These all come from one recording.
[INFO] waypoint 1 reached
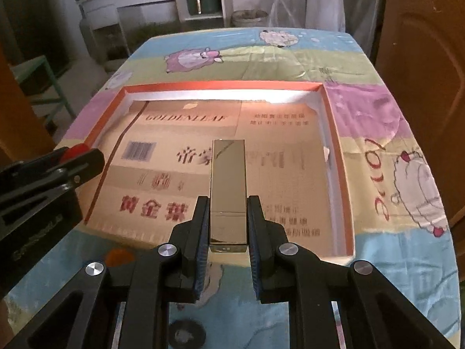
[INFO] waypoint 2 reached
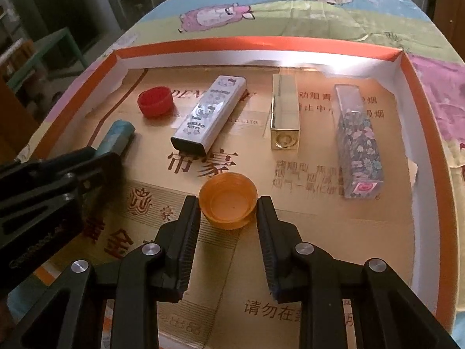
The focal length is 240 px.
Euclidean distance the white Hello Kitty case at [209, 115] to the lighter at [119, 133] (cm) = 7.1
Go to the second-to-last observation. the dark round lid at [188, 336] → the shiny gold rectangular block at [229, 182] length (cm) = 13.0
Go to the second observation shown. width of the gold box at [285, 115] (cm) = 1.8
